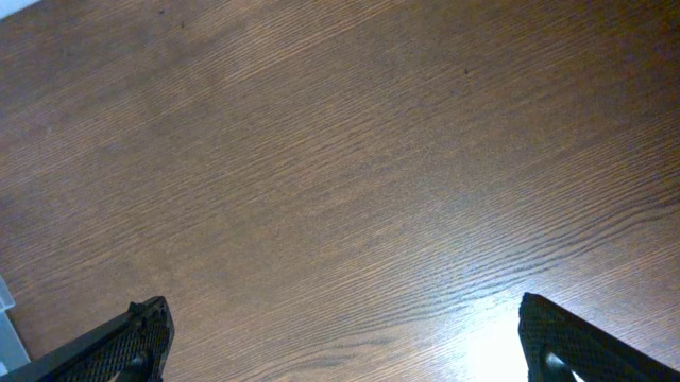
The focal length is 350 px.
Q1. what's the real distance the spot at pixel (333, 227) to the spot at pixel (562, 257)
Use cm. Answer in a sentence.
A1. The Euclidean distance from the spot at pixel (333, 227) to the spot at pixel (562, 257) measures 20.7 cm.

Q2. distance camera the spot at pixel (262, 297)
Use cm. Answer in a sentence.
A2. The distance from the camera to the spot at pixel (262, 297) is 31.5 cm.

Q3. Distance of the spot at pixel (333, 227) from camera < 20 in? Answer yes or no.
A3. Yes.

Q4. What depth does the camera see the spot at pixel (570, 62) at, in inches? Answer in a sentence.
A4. Along the camera's viewing axis, the spot at pixel (570, 62) is 12.0 in out.

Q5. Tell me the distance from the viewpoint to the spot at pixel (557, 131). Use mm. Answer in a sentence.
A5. Along the camera's viewing axis, the spot at pixel (557, 131) is 306 mm out.

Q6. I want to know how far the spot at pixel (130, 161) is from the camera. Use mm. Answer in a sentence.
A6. Looking through the camera, the spot at pixel (130, 161) is about 319 mm away.

